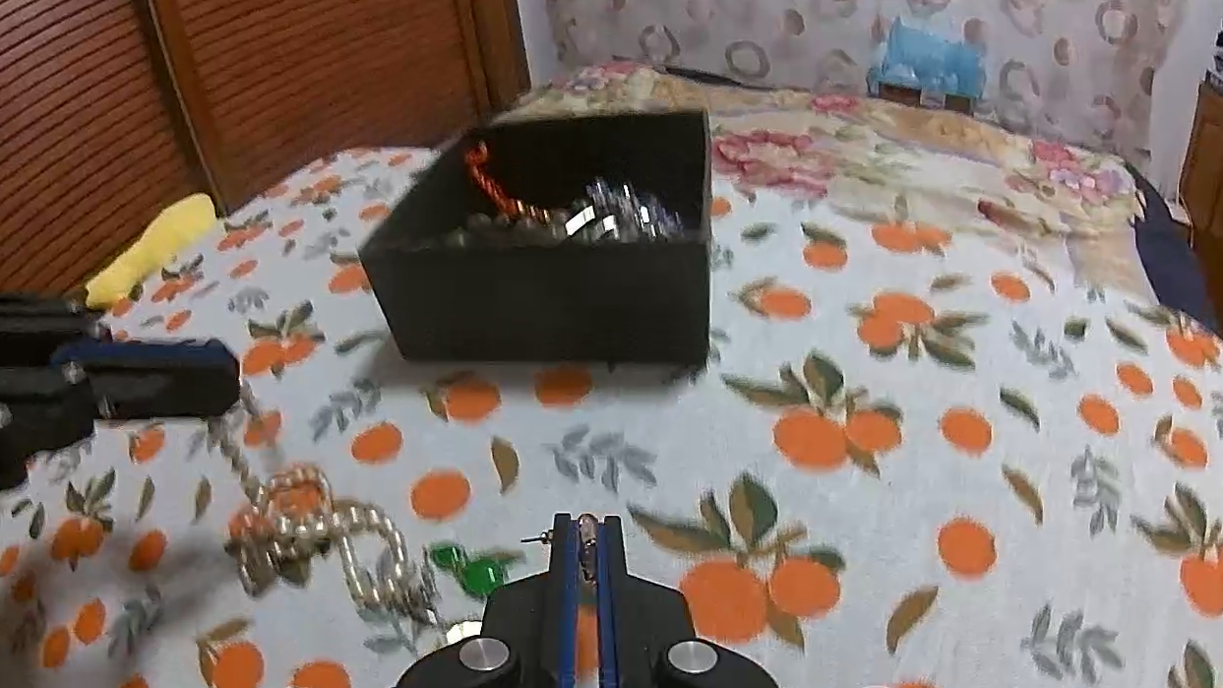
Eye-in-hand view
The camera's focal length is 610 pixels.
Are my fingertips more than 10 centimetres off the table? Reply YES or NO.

NO

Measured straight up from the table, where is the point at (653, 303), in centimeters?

2.9

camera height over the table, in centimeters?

15.5

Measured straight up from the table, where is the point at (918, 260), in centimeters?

0.0

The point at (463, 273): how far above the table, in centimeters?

4.4

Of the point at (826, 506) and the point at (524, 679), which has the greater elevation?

point at (524, 679)

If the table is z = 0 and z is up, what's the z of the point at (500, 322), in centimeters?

2.1

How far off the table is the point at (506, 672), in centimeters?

7.8

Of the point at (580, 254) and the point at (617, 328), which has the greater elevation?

point at (580, 254)

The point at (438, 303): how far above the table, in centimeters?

3.1

